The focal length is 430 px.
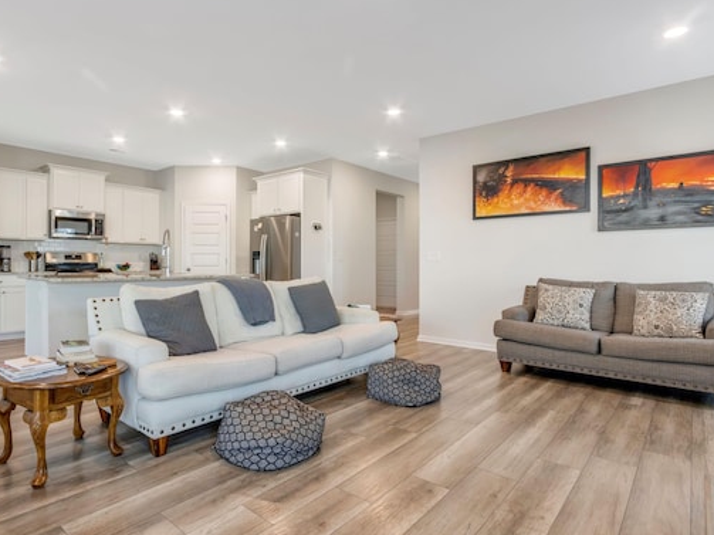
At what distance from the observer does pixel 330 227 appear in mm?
6558

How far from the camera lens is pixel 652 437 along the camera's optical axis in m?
2.77

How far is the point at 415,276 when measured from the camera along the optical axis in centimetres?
879

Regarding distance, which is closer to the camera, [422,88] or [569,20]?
[569,20]

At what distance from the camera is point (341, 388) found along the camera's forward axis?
363 centimetres

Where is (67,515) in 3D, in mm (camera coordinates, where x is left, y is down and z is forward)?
(1202, 1029, 1696)

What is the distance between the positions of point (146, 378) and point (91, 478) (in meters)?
0.51

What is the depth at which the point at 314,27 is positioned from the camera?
294 centimetres

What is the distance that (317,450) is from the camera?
2.38m

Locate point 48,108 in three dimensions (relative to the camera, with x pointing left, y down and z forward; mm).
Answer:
(3289, -1697, 4266)

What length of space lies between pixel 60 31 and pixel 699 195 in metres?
5.34

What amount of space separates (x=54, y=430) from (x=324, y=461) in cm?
174

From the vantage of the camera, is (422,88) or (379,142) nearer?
(422,88)

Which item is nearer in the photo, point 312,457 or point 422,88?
point 312,457

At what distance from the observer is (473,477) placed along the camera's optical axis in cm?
218

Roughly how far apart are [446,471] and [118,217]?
6429 millimetres

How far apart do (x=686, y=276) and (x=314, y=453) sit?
3751 mm

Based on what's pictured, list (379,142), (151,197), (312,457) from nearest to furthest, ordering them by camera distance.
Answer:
(312,457)
(379,142)
(151,197)

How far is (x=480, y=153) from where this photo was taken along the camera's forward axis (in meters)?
5.23

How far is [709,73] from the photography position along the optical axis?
3940 millimetres

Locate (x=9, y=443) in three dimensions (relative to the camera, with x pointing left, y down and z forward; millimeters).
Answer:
(1794, 908, 2077)

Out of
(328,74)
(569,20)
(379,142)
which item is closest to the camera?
(569,20)

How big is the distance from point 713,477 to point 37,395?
328 cm
